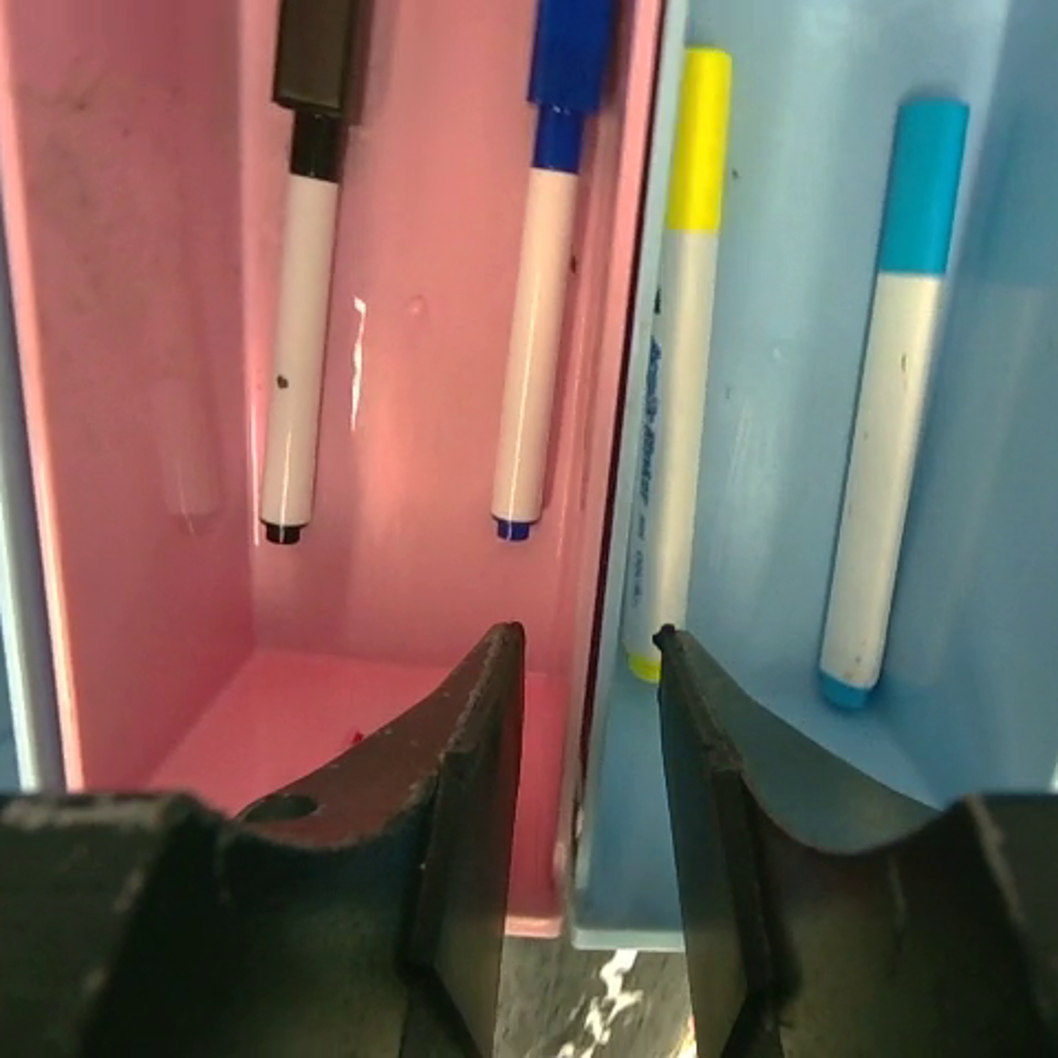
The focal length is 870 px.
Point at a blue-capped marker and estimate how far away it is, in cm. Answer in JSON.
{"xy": [931, 126], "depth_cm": 16.1}
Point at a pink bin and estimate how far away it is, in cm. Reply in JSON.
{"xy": [225, 660], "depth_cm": 17.1}
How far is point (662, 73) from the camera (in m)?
0.10
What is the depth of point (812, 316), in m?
0.17
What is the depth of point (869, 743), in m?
0.18
